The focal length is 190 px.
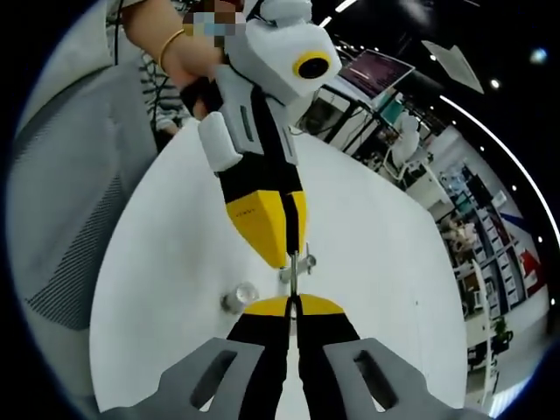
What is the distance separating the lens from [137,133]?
186 millimetres

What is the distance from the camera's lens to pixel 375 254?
1.174 ft

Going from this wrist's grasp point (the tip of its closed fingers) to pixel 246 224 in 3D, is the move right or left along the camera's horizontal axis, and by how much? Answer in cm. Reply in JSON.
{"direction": "left", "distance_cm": 2.7}

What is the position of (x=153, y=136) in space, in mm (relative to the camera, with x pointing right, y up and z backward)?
(-220, 125, -224)

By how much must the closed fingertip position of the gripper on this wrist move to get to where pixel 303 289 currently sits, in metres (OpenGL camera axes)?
(0.016, -0.039, -0.109)

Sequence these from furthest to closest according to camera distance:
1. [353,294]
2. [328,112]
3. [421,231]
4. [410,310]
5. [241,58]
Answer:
[328,112]
[421,231]
[410,310]
[353,294]
[241,58]

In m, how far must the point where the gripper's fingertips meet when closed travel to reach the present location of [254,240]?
0.06

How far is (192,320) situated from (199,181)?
7.48 inches

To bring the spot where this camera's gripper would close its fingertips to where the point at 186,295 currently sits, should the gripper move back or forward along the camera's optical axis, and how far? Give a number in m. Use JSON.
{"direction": "forward", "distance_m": 0.036}

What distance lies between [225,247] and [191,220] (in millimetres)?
56

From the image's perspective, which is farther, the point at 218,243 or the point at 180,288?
the point at 218,243

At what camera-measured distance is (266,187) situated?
98 mm

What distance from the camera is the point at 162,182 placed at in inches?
8.51

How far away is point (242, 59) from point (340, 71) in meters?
0.88

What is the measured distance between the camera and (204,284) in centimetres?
17.8

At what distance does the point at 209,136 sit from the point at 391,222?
52.7cm

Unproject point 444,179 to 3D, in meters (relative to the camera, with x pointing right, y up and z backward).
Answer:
(3.793, 0.829, -3.266)

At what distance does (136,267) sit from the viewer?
0.14 m

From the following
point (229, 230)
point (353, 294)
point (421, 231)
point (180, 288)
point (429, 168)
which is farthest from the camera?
point (429, 168)

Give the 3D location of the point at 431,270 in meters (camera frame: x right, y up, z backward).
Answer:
(0.496, -0.197, -0.480)

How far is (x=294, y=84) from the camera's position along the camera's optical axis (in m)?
0.12

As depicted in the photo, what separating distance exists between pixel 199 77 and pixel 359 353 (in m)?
0.19

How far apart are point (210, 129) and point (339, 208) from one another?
33.5cm

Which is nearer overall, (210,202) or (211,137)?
(211,137)

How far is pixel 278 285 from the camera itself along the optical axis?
0.22 meters

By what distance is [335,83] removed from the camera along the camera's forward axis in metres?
0.53
